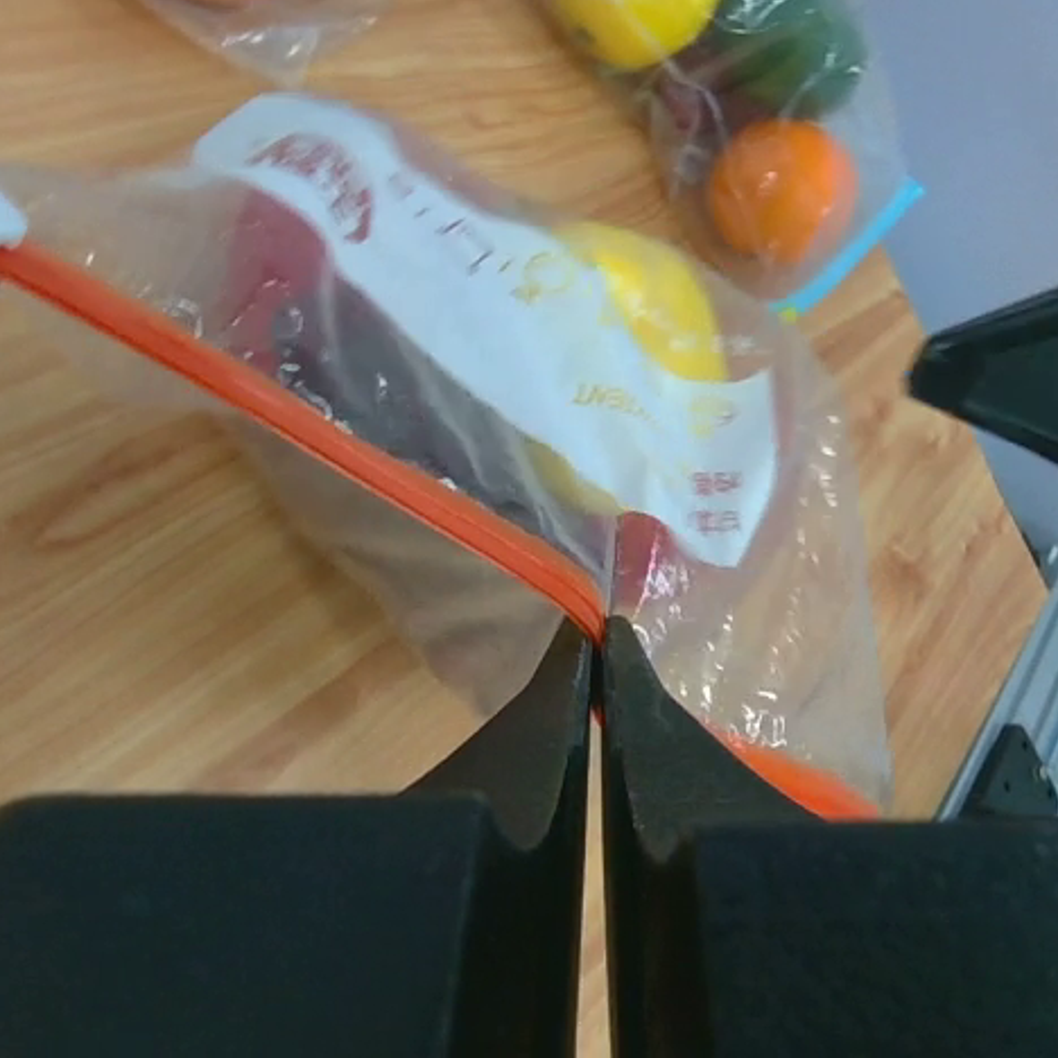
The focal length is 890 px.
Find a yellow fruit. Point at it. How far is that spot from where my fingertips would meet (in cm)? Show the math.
Where the fingertips would meet: pixel (596, 643), depth ≈ 14.9 cm
Yellow fruit: pixel (629, 19), depth ≈ 39.9 cm
Forward = object depth - fingertip depth = 39.9 - 14.9 = 25.0 cm
Right of the fingertips ≈ 1.3 cm
Down from the fingertips ≈ -24.9 cm
Straight-line distance = sqrt(forward^2 + right^2 + down^2) = sqrt(25.0^2 + 1.3^2 + (-24.9)^2) = 35.3 cm
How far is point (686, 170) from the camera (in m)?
0.470
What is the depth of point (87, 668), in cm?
25.4
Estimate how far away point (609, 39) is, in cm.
41.6
